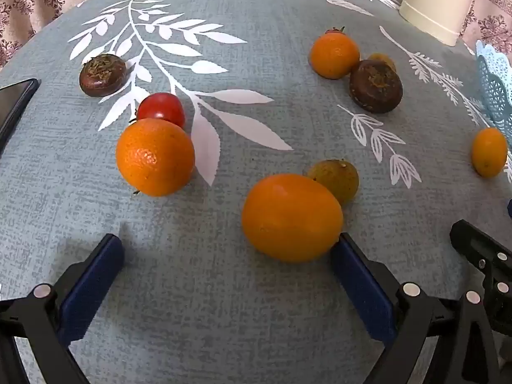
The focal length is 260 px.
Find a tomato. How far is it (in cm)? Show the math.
Location: (161, 109)
Endpoints: (139, 104), (184, 112)
Size in the image = sqrt((184 - 139)^2 + (112 - 104)^2) = 46 px
True size: about 2.6 cm
Depth = focal length * true size / size in the image = 260 * 2.6 / 46 = 14.7 cm
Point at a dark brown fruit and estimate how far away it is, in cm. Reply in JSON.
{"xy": [102, 74], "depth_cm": 16.7}
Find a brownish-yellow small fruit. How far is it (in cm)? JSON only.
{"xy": [334, 179], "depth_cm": 11.0}
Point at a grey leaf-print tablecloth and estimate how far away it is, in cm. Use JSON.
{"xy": [227, 307], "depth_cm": 9.4}
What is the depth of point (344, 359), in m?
0.076
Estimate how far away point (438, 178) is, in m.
0.128
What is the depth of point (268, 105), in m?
0.166
